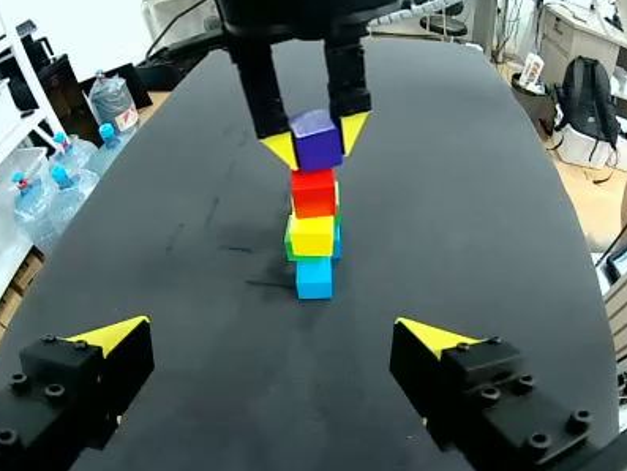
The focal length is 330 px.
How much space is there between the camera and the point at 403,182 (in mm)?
391

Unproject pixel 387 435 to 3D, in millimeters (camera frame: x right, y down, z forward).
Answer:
(62, 157, 223)

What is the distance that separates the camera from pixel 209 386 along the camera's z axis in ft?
0.829

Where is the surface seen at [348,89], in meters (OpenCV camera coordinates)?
(0.023, -0.087, 0.186)

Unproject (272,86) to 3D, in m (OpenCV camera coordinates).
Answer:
(-0.022, -0.084, 0.173)

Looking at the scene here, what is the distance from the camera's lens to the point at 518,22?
1932 millimetres

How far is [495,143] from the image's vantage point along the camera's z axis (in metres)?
0.432

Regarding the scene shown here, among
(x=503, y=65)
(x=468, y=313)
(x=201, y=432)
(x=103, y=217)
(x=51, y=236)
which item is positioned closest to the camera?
(x=201, y=432)

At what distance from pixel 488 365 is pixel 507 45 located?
123.40 inches

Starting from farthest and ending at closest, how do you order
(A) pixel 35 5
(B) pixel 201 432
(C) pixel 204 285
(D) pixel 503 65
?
(D) pixel 503 65 > (A) pixel 35 5 > (C) pixel 204 285 > (B) pixel 201 432

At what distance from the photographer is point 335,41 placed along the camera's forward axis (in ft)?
0.527

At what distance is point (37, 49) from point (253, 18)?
209.1 centimetres

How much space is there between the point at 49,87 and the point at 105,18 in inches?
42.24

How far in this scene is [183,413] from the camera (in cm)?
23.6

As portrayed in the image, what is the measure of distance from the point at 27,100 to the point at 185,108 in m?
1.361

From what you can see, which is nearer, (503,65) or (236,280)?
(236,280)

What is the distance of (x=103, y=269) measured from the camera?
32.7 centimetres

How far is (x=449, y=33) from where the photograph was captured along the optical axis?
163.9 cm

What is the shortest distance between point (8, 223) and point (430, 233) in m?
1.795

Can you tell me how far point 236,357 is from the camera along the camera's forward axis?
0.269 meters

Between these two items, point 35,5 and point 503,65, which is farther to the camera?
point 503,65

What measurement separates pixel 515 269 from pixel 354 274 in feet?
0.573
